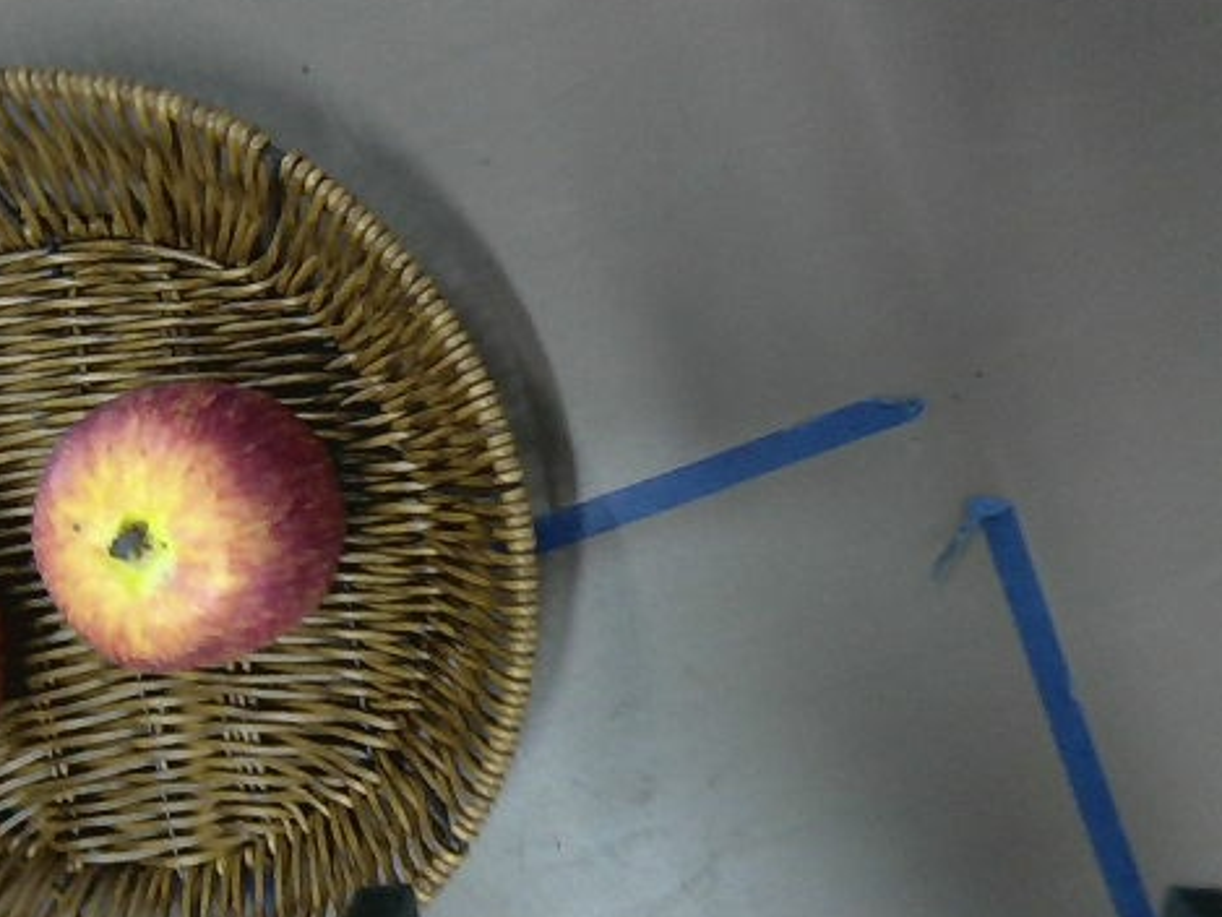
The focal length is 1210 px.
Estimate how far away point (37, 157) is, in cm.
30.8
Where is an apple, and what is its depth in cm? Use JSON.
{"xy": [191, 504], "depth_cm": 27.0}
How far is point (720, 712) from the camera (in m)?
0.341
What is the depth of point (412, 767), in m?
0.333
